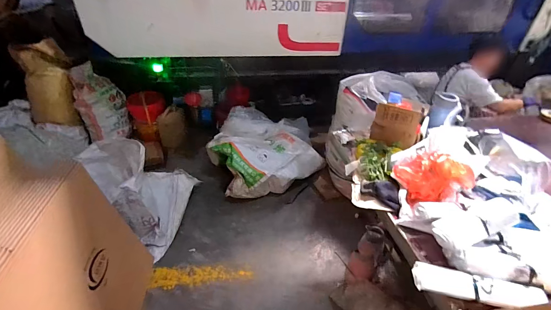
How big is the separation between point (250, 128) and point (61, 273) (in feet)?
4.818

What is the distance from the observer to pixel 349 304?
149.0 centimetres

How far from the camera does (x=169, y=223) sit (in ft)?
6.149

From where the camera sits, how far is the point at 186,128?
8.765ft

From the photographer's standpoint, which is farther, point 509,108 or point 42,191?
point 509,108

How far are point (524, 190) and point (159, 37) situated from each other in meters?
2.301

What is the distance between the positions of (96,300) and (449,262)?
1.357 meters

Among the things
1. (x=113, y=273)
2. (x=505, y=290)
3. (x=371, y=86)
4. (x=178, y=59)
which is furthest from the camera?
(x=178, y=59)

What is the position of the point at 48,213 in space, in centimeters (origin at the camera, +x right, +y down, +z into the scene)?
(-85.4, 22.1, 107.5)

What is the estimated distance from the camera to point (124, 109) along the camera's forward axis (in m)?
2.611

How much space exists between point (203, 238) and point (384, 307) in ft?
3.659

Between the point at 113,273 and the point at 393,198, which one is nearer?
the point at 393,198

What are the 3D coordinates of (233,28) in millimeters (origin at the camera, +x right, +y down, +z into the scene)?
(-306, -914, 2057)

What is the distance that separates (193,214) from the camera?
1963 millimetres

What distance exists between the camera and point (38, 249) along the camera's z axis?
1.002 meters

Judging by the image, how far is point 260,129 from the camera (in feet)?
7.256

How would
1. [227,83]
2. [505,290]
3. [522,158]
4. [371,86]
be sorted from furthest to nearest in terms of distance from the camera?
1. [227,83]
2. [371,86]
3. [522,158]
4. [505,290]

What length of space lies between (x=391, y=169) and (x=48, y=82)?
8.686 feet

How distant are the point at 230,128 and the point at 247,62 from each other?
0.717 meters

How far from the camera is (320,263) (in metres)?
1.698

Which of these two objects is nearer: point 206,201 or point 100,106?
point 206,201

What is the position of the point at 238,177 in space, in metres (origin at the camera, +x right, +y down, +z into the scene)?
(-0.265, 0.156, 2.020)

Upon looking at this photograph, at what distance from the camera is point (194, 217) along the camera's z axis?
1947mm
